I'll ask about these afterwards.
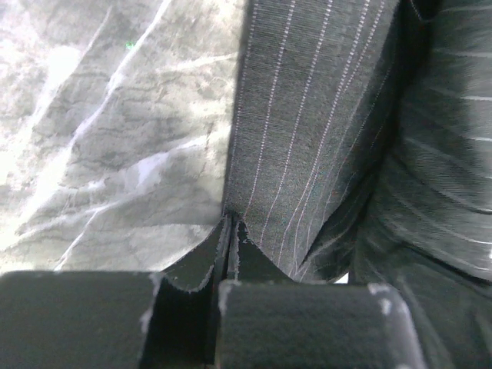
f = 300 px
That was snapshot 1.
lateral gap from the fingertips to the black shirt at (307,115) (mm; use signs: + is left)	-32
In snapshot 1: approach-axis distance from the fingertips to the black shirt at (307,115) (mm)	21
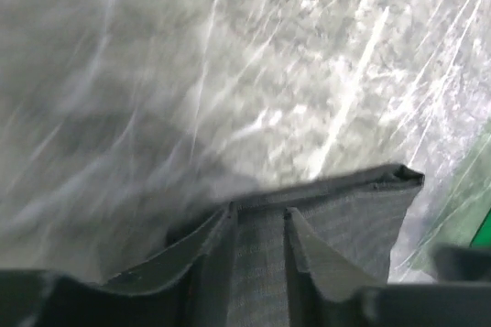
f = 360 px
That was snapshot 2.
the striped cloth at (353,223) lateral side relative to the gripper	right
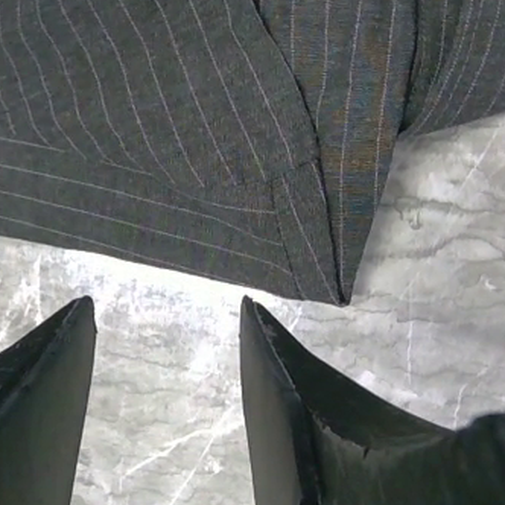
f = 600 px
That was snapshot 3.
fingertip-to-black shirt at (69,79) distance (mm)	134
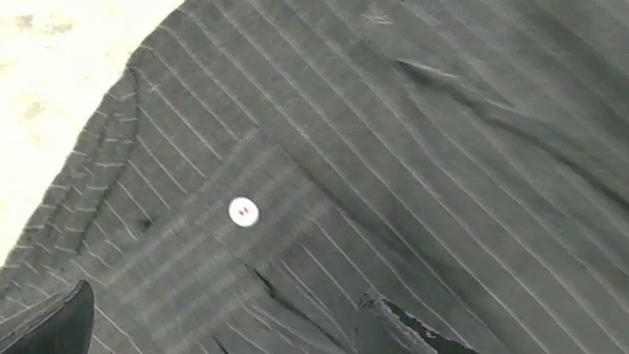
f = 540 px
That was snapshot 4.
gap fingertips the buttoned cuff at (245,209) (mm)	105
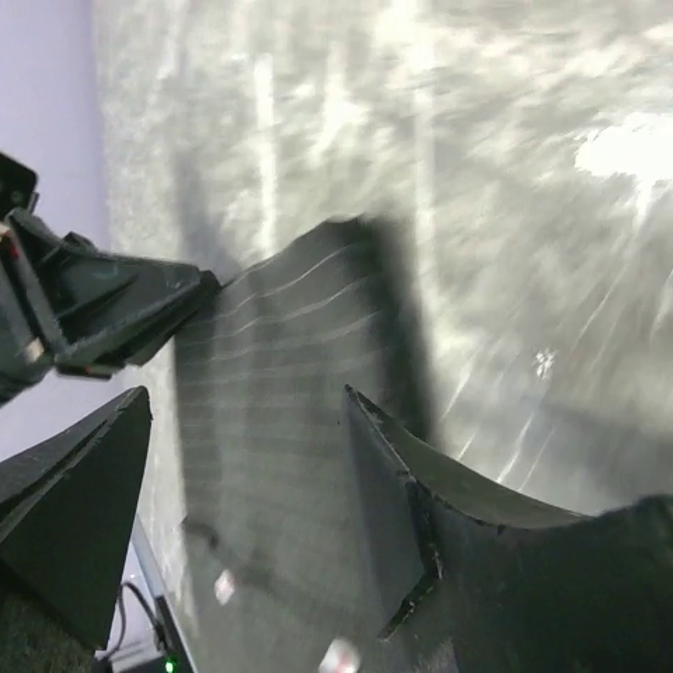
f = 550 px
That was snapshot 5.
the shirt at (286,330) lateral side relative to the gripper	right
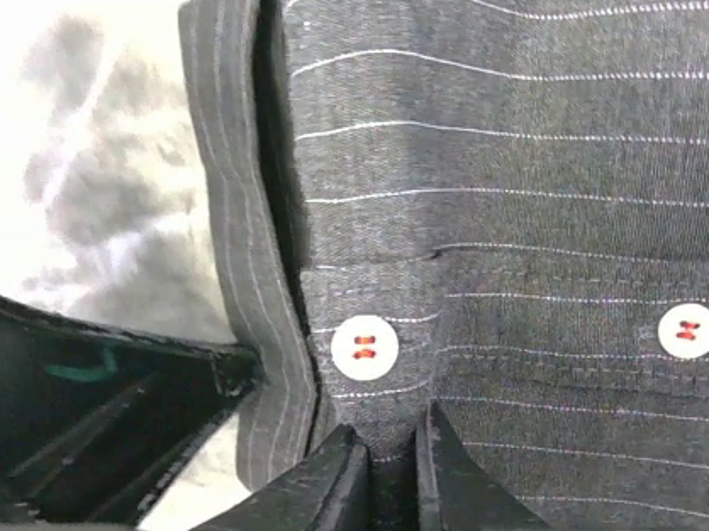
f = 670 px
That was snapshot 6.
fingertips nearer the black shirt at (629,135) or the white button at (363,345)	white button
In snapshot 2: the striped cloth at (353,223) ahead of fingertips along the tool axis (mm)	43
